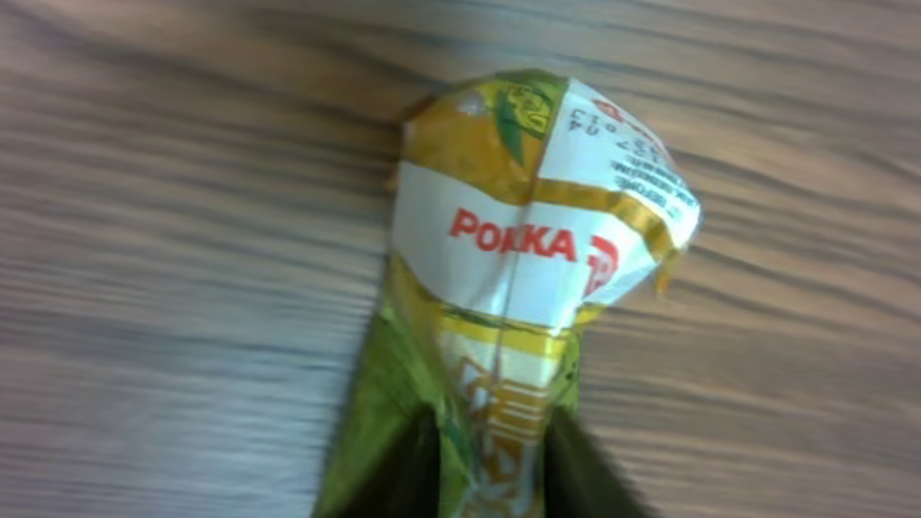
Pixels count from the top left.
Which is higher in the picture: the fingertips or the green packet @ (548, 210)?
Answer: the green packet @ (548, 210)
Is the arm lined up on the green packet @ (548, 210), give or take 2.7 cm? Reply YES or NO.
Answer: NO
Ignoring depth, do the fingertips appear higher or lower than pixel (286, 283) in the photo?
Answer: lower
